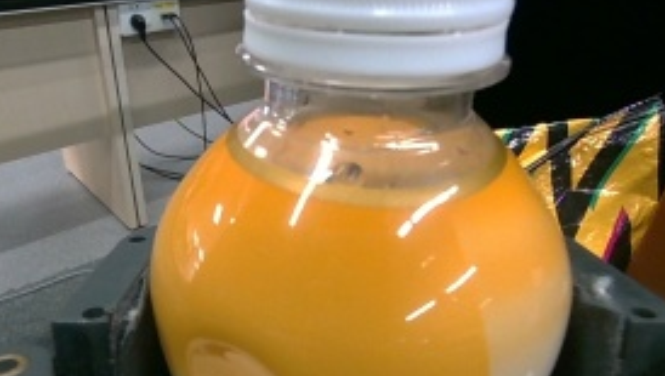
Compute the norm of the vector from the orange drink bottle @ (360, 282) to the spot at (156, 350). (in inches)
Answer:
about 1.6 inches
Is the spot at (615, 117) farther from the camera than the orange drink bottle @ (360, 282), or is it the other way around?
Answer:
the spot at (615, 117)
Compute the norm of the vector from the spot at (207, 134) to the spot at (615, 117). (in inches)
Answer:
about 77.9 inches
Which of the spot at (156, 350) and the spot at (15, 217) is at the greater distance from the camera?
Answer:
the spot at (15, 217)
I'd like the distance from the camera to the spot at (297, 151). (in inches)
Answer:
about 2.6 inches
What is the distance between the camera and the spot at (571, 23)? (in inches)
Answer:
about 25.6 inches
